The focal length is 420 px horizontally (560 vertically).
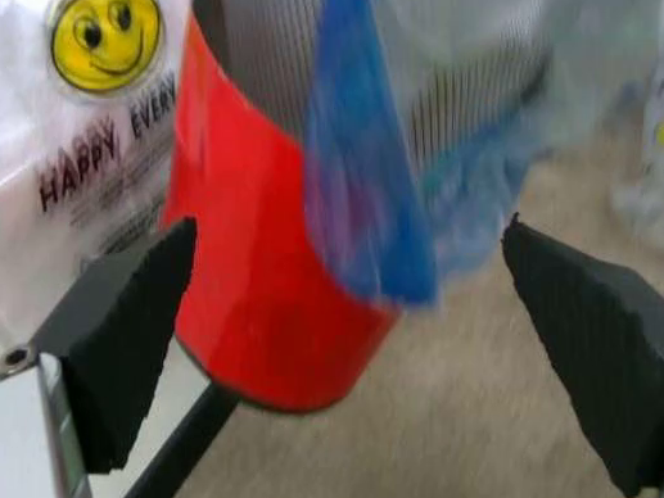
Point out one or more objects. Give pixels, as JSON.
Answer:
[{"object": "blue handle", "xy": [369, 182]}]

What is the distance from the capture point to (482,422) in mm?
477

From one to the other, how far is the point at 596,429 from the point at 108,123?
347 millimetres

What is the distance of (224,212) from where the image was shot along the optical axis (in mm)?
213

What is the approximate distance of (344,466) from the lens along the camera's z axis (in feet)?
1.49

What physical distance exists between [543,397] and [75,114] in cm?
51.4

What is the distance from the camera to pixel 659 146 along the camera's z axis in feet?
2.10

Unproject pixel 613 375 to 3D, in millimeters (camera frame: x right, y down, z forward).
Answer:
(59, 20, 91)

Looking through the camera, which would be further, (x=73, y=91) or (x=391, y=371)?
(x=391, y=371)

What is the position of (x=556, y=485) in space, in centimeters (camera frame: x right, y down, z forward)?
(22.0, 17.4, 42.2)

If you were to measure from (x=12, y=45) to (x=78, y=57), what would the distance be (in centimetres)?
4.5

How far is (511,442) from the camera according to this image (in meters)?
0.46

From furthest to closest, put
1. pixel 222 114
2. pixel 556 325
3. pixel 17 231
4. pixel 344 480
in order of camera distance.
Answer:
pixel 344 480 → pixel 17 231 → pixel 222 114 → pixel 556 325

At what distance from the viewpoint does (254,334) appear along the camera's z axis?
0.786ft

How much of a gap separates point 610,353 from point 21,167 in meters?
0.33

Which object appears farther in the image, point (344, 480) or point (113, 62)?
point (344, 480)

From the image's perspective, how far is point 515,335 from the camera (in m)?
0.55

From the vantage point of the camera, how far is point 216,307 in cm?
24.4
